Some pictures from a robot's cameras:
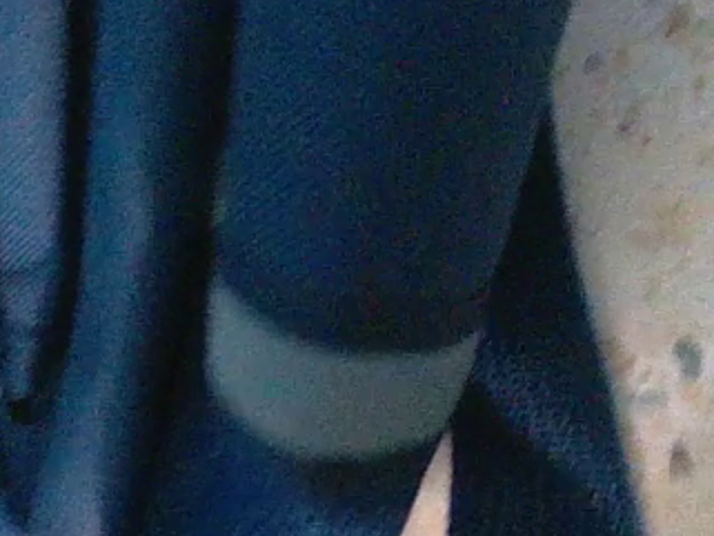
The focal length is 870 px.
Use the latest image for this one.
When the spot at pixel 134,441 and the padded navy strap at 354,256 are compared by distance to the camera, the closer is the padded navy strap at 354,256.
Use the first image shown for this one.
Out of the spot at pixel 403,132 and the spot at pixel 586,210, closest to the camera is the spot at pixel 403,132.
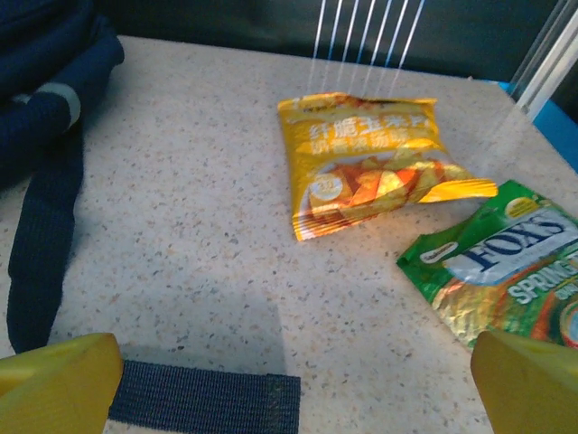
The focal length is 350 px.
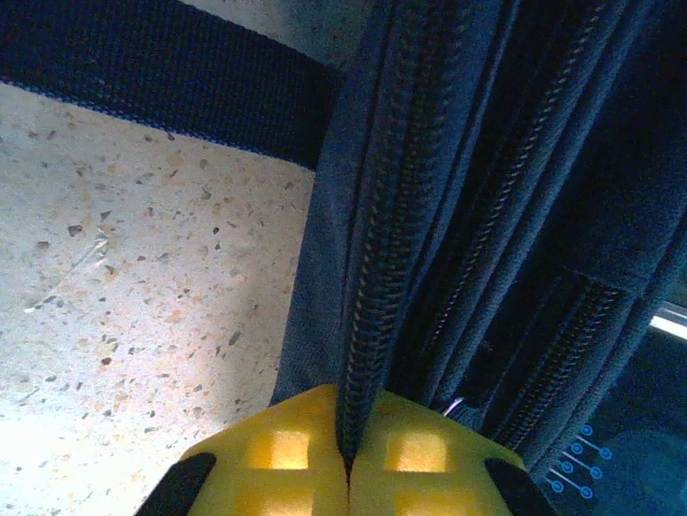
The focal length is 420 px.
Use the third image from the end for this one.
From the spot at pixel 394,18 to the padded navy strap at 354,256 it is 2 cm.
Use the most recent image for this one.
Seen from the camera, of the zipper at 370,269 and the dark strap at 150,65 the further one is the dark strap.
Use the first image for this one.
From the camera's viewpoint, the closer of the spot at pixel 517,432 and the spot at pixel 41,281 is the spot at pixel 517,432.
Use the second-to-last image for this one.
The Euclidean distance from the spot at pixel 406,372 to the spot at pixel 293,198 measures 12 cm.
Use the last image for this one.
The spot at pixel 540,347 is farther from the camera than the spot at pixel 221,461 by 3 cm.
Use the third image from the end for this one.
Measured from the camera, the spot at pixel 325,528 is 9 cm away.
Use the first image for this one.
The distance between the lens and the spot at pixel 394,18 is 7 cm.
